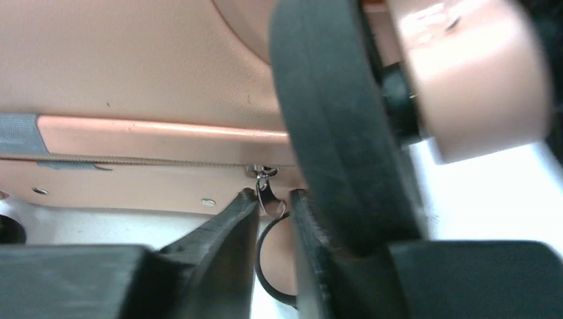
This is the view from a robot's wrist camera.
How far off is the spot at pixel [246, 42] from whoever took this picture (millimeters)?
about 96 mm

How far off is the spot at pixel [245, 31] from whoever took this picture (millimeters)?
about 93 mm

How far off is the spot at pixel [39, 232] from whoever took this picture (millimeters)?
about 240 mm

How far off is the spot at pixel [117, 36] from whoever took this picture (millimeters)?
about 99 mm

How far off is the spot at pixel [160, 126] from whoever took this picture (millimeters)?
about 123 mm

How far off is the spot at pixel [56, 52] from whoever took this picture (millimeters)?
about 108 mm

